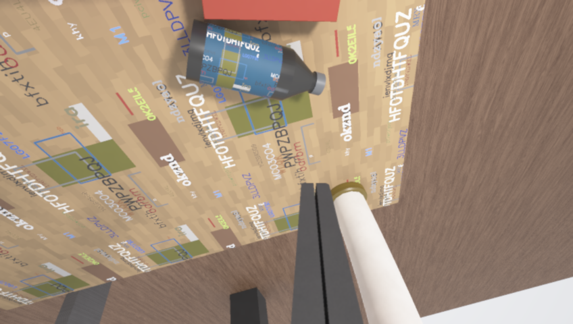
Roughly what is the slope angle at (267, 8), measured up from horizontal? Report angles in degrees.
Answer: 0
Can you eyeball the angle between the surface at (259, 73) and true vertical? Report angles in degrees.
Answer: 78
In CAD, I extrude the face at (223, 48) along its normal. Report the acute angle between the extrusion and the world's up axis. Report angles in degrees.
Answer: 39
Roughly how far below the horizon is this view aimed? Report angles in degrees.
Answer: 46
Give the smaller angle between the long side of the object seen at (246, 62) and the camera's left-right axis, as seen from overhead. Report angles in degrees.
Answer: 20
